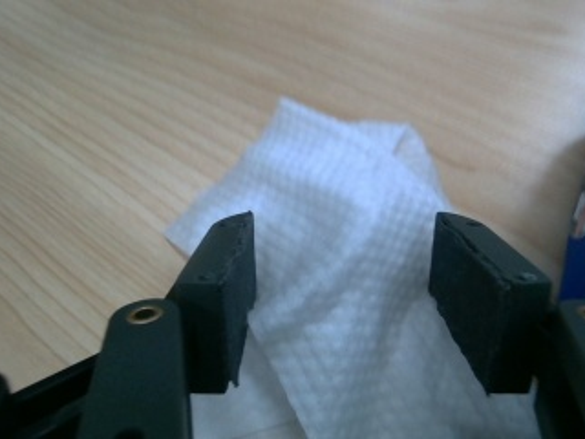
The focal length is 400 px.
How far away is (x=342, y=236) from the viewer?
0.374ft

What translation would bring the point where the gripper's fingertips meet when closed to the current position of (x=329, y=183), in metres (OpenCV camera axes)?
(-0.003, -0.017, 0.011)

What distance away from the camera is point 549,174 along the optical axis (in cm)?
12.9

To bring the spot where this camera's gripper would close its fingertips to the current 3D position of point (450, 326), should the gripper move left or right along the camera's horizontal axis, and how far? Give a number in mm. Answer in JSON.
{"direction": "right", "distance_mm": 20}

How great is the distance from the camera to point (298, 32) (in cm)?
17.4

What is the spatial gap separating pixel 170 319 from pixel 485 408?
0.066 meters

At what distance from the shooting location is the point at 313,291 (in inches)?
4.25

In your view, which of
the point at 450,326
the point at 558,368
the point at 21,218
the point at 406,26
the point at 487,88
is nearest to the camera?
the point at 558,368

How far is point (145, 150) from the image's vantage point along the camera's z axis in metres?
0.143

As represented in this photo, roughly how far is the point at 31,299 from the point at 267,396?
7.3 cm

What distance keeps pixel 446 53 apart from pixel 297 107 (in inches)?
2.76

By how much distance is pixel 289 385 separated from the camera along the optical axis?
99 millimetres

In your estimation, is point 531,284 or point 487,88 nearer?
point 531,284

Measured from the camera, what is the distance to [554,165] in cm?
13.0

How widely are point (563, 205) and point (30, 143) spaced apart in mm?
184

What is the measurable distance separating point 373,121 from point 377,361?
0.277ft

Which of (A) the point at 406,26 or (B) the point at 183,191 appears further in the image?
(A) the point at 406,26

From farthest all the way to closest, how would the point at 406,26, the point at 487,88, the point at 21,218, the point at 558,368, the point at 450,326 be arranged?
the point at 406,26, the point at 487,88, the point at 21,218, the point at 450,326, the point at 558,368

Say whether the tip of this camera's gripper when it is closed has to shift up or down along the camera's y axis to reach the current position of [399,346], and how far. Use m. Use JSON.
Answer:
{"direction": "down", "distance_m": 0.026}

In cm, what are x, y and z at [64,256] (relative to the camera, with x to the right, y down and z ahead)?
(-6.8, 1.1, 12.2)

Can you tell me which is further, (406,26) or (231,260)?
(406,26)

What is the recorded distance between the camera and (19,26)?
0.607 feet

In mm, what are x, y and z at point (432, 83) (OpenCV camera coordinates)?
(55, -54, 154)

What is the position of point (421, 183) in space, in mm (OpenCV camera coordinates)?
(42, -11, 126)

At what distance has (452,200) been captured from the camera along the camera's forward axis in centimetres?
12.6

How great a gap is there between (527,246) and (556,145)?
1.77 inches

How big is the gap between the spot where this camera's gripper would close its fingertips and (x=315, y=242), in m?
0.009
